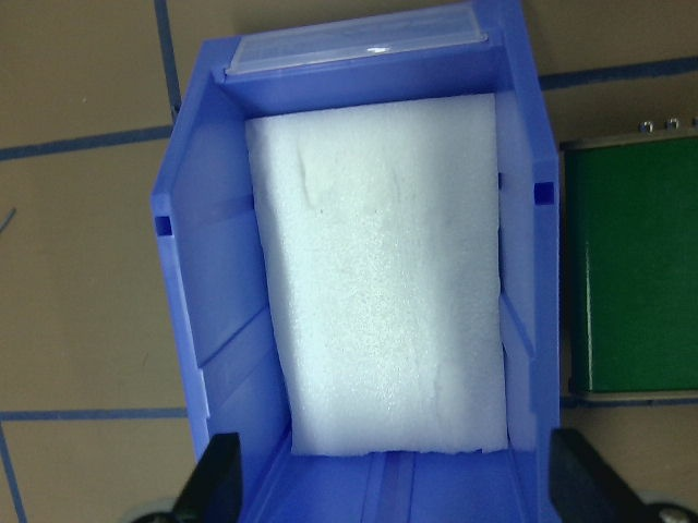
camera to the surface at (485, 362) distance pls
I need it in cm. 36.5
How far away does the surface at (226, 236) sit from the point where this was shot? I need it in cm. 32.5
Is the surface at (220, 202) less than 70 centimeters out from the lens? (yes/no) Yes.
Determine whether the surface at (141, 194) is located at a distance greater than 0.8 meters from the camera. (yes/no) No.
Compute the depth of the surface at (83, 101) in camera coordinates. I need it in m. 0.402
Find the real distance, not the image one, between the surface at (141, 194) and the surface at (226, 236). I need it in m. 0.131
